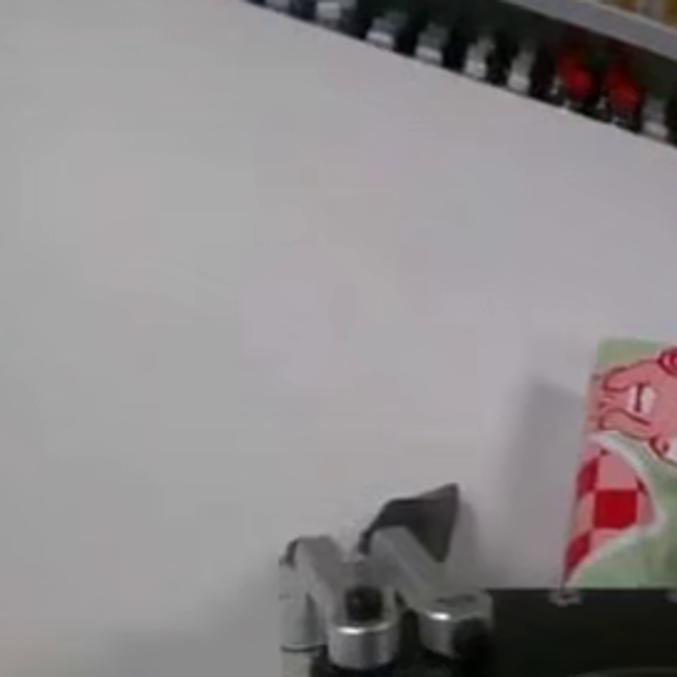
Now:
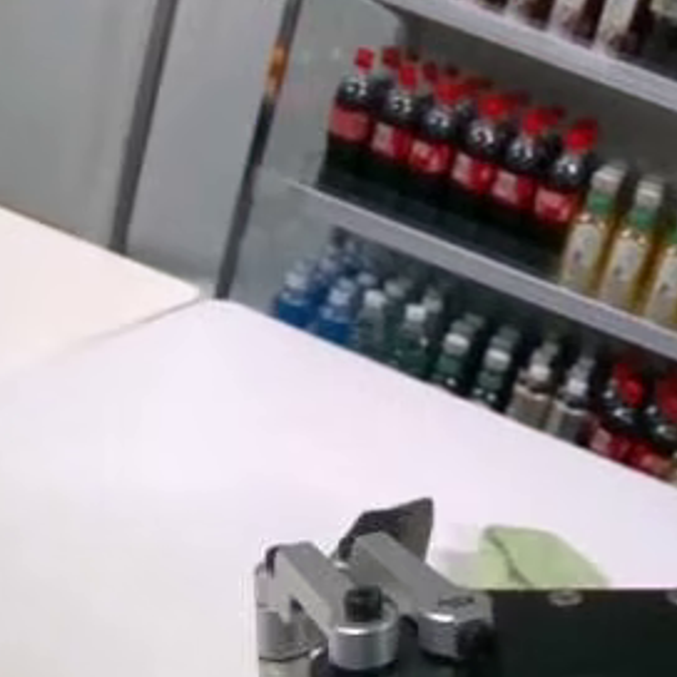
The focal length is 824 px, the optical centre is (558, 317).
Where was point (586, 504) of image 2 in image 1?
[554, 164]
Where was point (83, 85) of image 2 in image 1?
out of view
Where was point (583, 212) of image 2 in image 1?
out of view
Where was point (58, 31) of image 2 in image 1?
out of view
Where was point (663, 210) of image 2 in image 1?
out of view
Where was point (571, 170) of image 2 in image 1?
out of view
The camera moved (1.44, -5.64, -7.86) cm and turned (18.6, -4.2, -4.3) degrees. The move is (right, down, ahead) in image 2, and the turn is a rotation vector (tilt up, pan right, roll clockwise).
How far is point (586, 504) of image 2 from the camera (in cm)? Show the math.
Match in image 1: (554, 164)
Lens distortion: small
Without the rotation = (554, 164) rotated by (-18.6, 4.2, 4.3) degrees = (616, 436)
Parallax in y = 436 − 504 = -68 px
Pixels from centre = 436 − 317 = 119 px
Depth = (focal length × move down − pixels from centre × move ahead) ÷ parallax = (824 × (-5.64) − 119 × (-7.86)) ÷ (-68) = (-4647.36 − (-935.34)) ÷ (-68) = -3712.02 ÷ (-68) = 54.6 cm
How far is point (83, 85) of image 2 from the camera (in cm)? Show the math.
Match in image 1: out of view, so can't triangulate
Estimated depth ≈ 208.4 cm
